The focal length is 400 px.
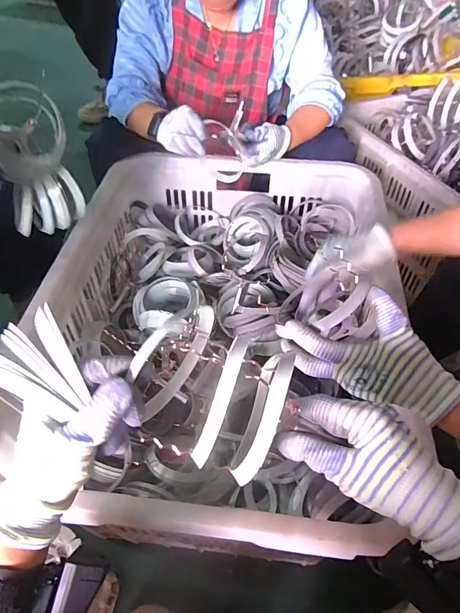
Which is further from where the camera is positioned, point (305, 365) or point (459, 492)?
point (305, 365)

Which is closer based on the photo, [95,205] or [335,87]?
[95,205]

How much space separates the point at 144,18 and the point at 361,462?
1.065m

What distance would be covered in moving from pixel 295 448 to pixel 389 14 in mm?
1857

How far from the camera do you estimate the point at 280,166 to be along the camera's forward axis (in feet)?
3.332

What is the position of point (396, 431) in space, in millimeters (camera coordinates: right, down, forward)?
(117, 89, 276)

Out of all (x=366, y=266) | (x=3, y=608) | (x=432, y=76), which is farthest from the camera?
(x=432, y=76)

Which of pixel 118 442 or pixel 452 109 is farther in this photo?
pixel 452 109

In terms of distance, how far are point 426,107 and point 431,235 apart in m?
0.809

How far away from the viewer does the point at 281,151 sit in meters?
0.937

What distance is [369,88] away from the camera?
146.9 cm

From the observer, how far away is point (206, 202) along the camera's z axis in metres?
1.078

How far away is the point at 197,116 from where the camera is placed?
2.663ft

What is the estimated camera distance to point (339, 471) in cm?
28.1

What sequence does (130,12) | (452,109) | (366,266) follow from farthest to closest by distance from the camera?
(452,109) → (130,12) → (366,266)

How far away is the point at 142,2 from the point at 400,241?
805mm

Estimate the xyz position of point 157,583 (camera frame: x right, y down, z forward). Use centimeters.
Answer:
(-14.4, 54.5, 71.3)

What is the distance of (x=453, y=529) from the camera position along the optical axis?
244 millimetres

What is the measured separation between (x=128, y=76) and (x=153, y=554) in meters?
1.053

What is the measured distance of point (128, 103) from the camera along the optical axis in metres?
1.013

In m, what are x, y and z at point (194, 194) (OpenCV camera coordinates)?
(-0.090, -0.269, 1.068)

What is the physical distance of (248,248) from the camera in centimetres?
103.5

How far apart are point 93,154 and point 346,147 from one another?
0.620 metres
